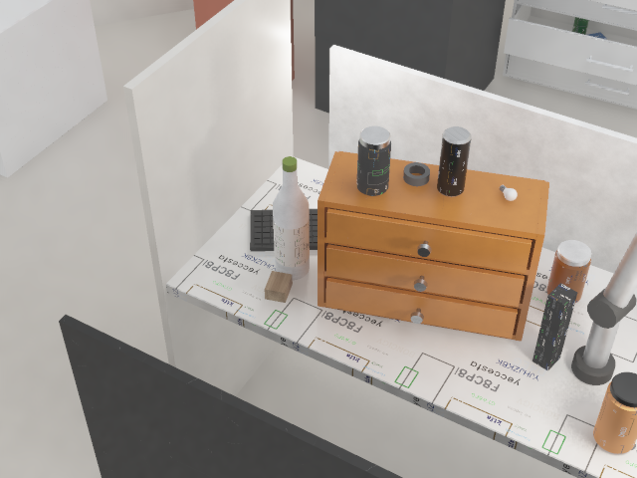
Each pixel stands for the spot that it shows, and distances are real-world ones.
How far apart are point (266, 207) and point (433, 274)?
54.4 cm

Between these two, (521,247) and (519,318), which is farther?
(519,318)

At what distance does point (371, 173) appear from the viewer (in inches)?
70.80

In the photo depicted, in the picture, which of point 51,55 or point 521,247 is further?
point 51,55

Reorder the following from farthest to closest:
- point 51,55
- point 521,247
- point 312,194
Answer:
point 51,55
point 312,194
point 521,247

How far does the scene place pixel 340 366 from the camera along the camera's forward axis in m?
1.934

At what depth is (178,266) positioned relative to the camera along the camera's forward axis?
210.7 cm

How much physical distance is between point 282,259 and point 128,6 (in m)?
2.386

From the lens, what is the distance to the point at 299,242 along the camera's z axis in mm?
2021

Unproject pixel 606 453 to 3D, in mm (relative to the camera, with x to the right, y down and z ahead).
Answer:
(532, 396, 1765)

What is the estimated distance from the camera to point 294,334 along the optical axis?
6.492 ft

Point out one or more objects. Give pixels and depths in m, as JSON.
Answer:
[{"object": "bottle", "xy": [291, 224], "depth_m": 1.981}, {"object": "block", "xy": [278, 286], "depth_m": 2.037}]

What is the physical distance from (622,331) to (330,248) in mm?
637

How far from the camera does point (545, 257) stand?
2.146 m

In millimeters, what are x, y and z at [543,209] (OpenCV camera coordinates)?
(428, -56, 1814)

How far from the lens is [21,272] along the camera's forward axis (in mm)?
2996

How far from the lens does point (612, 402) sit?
1.686 metres

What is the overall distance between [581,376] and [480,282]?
27.5 centimetres
